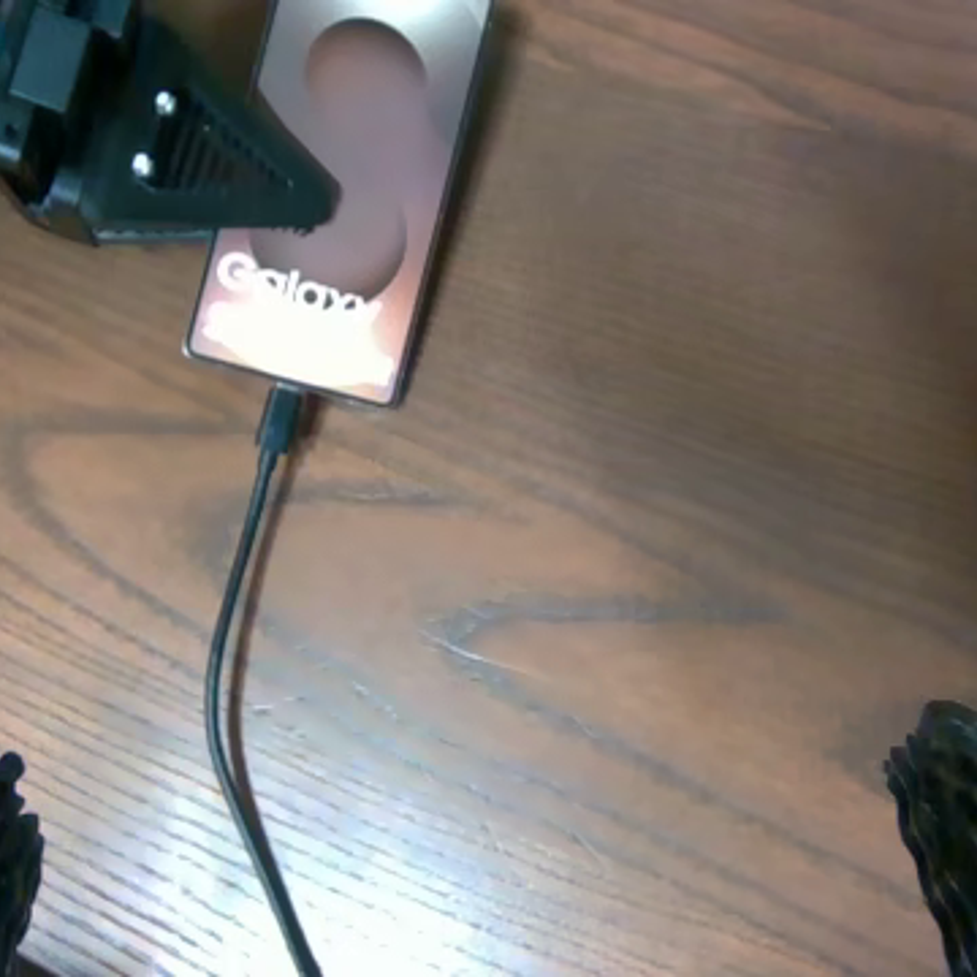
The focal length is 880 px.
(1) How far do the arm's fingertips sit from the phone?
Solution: 12.0 inches from the fingertips.
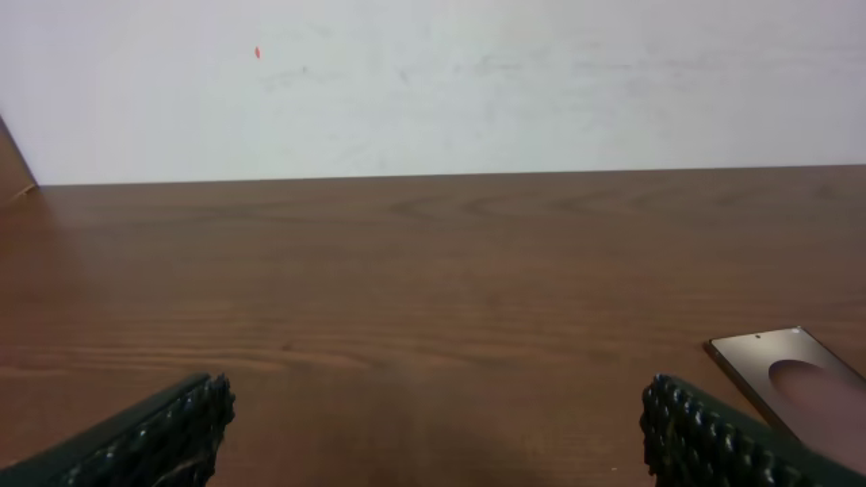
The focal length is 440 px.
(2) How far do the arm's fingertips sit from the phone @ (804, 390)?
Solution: 12.1 inches from the fingertips.
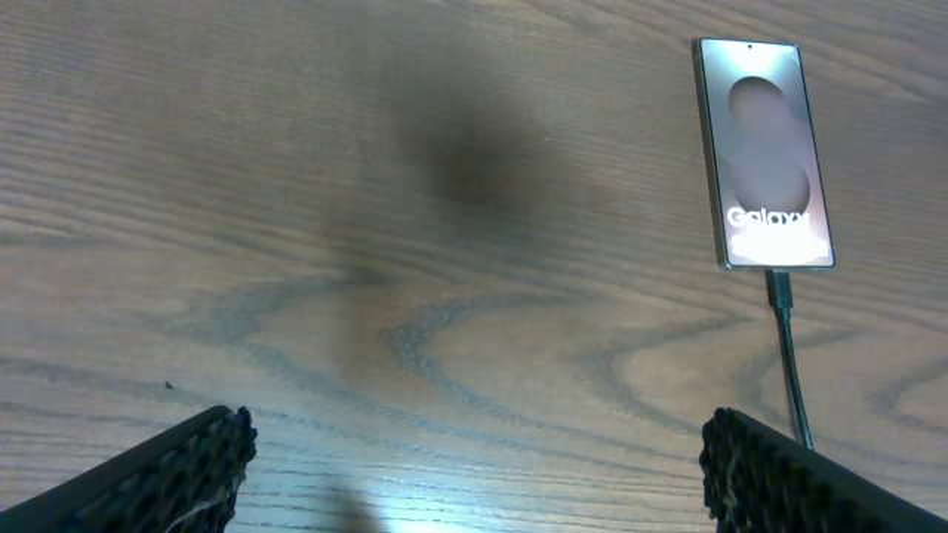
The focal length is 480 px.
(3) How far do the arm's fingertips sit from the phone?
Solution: 11.6 inches from the fingertips.
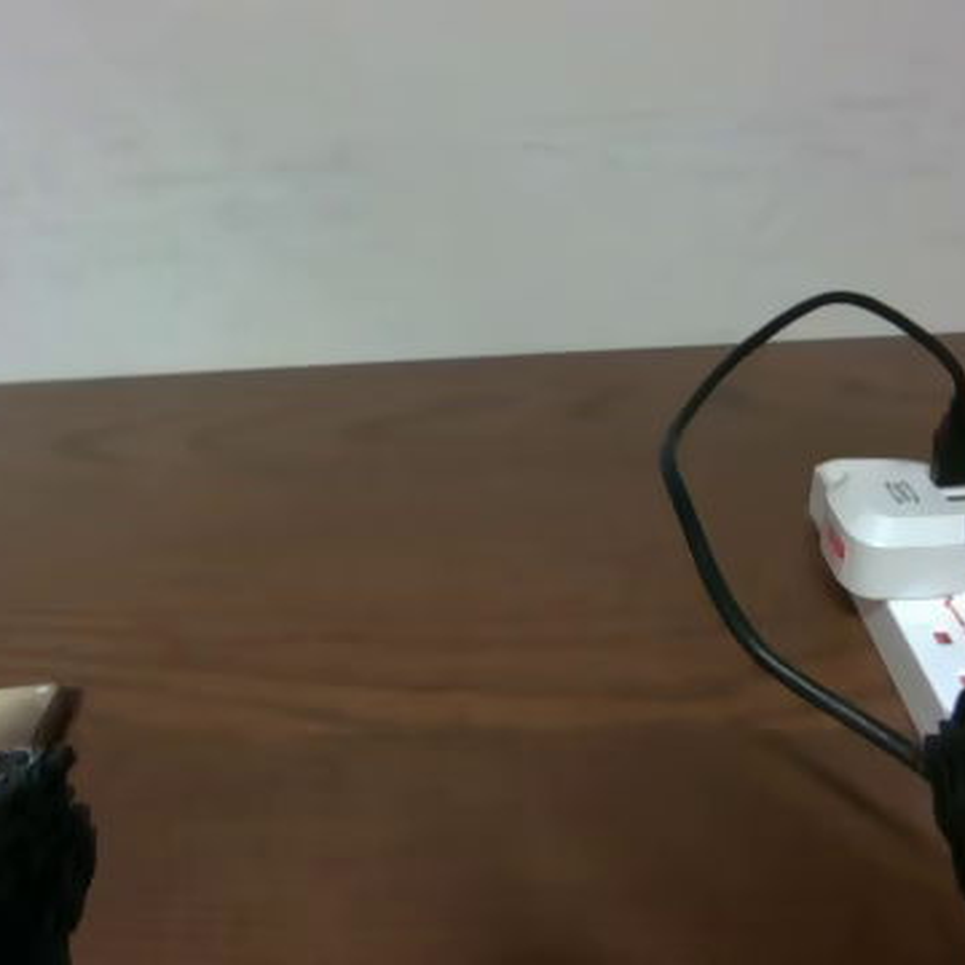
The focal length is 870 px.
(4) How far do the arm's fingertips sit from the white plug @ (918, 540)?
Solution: 10.7 inches from the fingertips.
